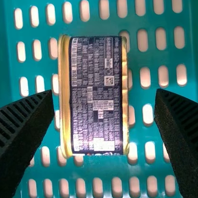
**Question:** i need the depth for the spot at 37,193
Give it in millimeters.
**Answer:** Around 210 mm

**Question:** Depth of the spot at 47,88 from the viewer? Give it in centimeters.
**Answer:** Around 20 cm

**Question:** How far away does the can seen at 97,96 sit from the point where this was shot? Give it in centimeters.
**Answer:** Around 14 cm

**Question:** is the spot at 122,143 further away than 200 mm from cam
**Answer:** No

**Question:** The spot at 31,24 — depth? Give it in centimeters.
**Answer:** Around 20 cm

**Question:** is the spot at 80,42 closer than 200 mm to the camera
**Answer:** Yes

